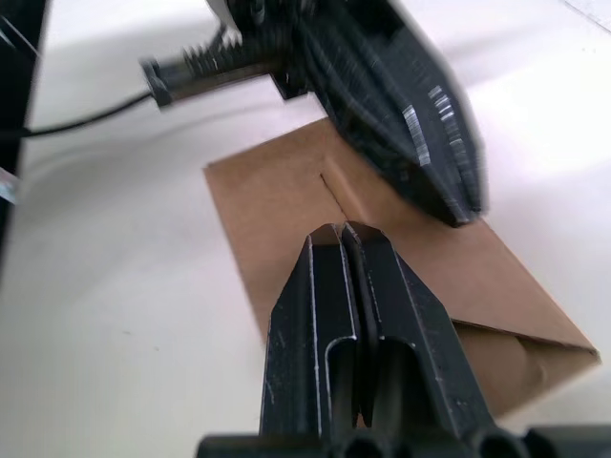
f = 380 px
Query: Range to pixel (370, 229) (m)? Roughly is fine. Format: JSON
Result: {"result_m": 0.10}
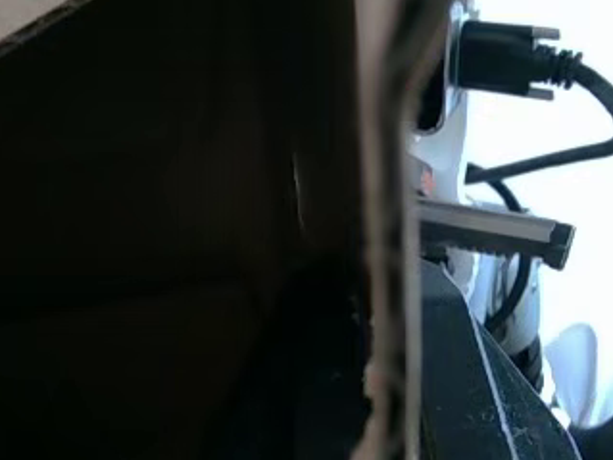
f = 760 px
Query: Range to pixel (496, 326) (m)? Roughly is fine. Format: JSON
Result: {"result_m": 0.34}
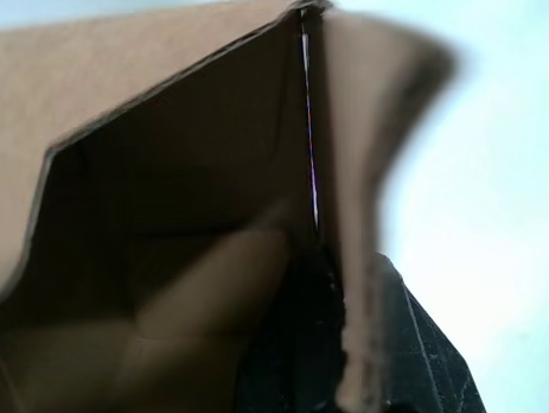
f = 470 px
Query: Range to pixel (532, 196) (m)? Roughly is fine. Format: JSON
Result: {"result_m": 0.18}
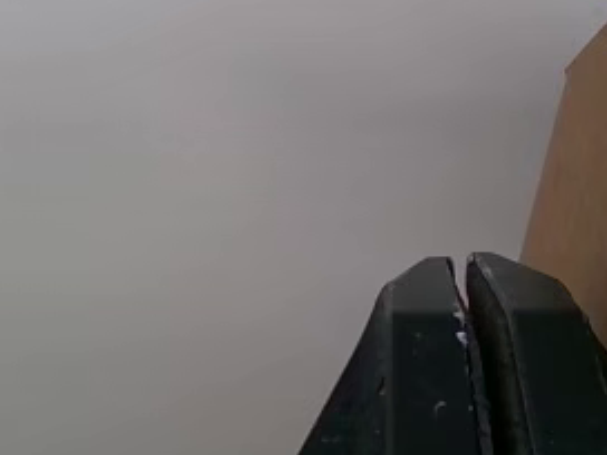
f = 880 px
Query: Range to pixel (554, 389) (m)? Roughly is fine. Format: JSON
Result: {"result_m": 0.07}
